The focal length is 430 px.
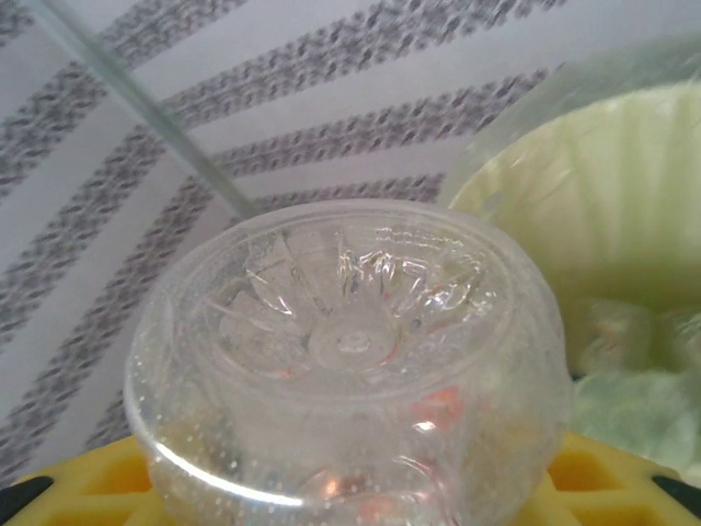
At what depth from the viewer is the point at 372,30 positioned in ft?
1.72

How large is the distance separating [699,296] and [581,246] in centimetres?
11.9

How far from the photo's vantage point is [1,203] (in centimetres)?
64.7

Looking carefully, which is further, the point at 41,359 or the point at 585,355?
the point at 41,359

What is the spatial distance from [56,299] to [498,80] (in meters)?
0.75

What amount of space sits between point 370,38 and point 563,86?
28.1 centimetres

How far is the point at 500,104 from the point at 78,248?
0.70 m

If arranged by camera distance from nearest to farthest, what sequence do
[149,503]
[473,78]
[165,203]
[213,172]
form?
[149,503]
[473,78]
[165,203]
[213,172]

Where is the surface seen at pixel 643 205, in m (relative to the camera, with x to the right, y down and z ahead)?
(0.255, -0.054, 0.372)

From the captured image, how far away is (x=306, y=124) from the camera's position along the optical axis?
2.316 ft

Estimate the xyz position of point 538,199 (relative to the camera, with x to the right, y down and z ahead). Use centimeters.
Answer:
(16.4, -5.9, 37.4)

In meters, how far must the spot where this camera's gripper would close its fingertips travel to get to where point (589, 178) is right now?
0.36

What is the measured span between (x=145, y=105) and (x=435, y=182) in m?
0.56

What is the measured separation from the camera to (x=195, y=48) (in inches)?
25.94

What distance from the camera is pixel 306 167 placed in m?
0.80

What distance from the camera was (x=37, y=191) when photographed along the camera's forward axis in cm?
68.2

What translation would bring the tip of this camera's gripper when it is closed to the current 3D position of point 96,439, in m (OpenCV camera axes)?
(-0.452, 0.271, 0.666)

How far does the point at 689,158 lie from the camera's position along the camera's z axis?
1.062 ft

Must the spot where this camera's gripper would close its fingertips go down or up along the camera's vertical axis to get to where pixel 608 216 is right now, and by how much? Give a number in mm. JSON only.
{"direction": "up", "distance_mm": 82}

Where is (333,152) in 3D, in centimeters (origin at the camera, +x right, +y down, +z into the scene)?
(-2.9, -19.7, 73.8)

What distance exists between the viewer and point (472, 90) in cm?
53.9

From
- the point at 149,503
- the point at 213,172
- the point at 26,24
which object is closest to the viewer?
the point at 149,503

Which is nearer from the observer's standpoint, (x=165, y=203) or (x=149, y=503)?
(x=149, y=503)

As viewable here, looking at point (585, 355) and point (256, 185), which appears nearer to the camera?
point (585, 355)

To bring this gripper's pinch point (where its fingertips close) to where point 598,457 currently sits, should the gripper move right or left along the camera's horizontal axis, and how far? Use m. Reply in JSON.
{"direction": "right", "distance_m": 0.039}

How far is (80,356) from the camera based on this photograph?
2.418 ft

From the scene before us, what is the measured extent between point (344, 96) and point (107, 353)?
0.61 meters
